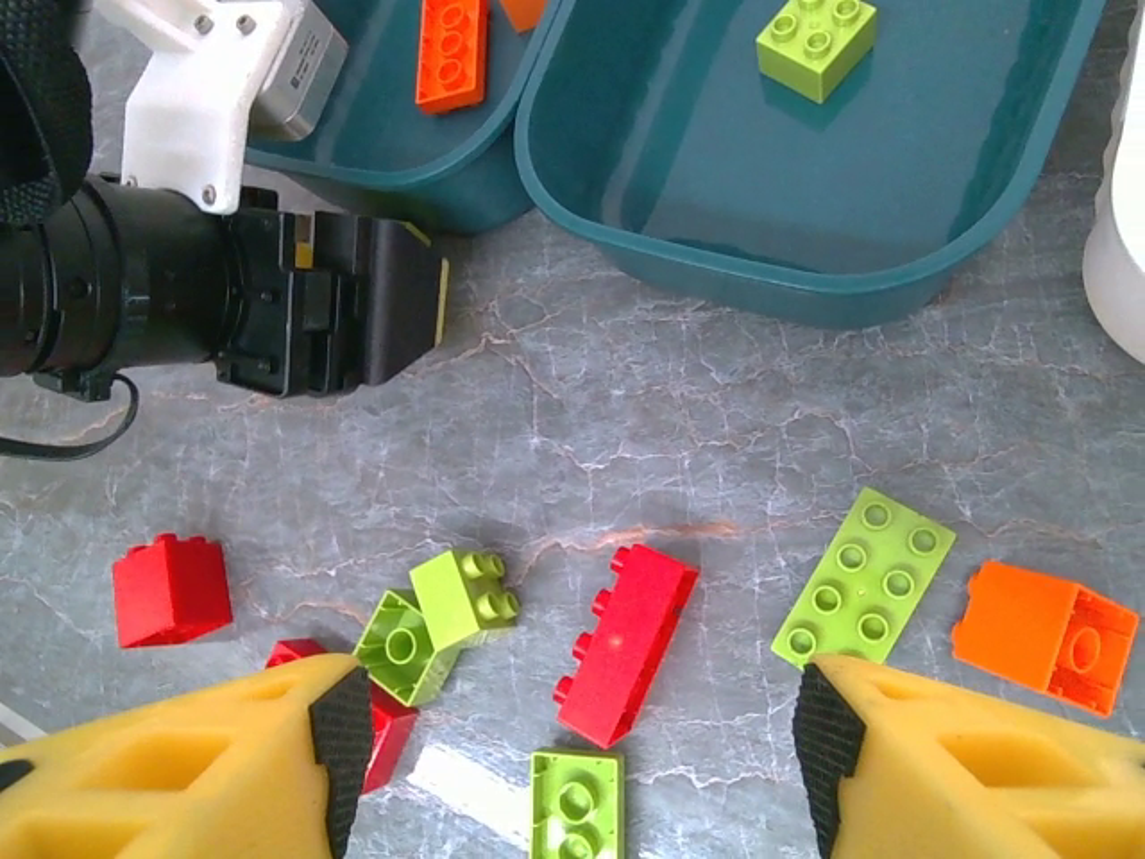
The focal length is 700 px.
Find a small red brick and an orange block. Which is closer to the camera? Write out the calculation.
Small red brick: pixel (170, 591), depth ≈ 29.3 cm
Orange block: pixel (1043, 636), depth ≈ 19.1 cm
Compare the depths: 19.1 < 29.3
Closer: orange block
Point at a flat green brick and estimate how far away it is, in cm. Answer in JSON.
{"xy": [865, 577], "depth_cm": 22.6}
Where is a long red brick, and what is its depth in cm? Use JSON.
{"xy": [627, 641], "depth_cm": 22.6}
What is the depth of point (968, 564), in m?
0.23
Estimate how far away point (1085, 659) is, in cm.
19.4
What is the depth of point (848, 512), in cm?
23.3
